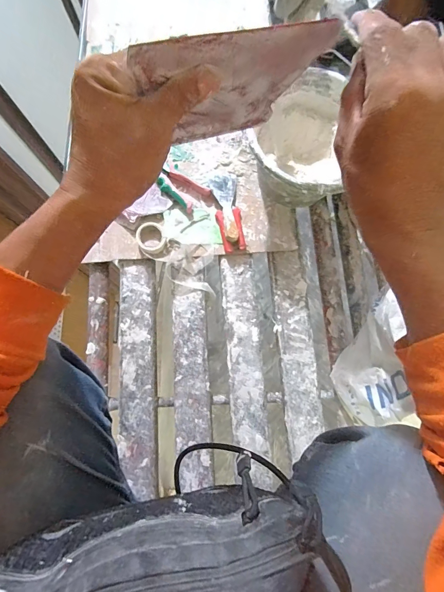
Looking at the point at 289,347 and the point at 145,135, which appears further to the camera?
the point at 289,347

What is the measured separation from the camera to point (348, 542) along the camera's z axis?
0.855 ft

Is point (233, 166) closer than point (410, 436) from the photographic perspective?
No

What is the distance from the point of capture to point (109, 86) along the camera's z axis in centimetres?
21.1

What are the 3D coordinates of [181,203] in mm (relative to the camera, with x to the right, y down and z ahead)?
(-87, -196, 712)

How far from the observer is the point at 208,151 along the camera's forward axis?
0.760 meters

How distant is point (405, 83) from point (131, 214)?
1.925 ft

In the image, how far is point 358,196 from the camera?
9.31 inches

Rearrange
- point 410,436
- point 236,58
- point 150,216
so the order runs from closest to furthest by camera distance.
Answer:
1. point 236,58
2. point 410,436
3. point 150,216

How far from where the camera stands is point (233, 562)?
0.204 meters

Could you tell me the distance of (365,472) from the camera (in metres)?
0.274

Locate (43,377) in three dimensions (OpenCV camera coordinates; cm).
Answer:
(-15.5, 7.1, 29.3)

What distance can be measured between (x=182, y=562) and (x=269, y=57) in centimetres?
35.1

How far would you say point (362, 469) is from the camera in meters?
0.277

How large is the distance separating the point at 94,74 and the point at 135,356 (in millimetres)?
520

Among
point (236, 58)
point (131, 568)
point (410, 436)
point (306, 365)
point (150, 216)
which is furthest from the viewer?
point (150, 216)

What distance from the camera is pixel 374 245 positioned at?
0.798ft

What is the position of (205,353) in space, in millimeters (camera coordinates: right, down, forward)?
(-32, 111, 654)

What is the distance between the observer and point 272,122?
0.645 meters

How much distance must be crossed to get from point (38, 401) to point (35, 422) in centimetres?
1.8

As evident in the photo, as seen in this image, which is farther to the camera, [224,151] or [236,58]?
[224,151]

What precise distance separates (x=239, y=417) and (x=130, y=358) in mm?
236

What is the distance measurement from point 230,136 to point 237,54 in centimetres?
55.5
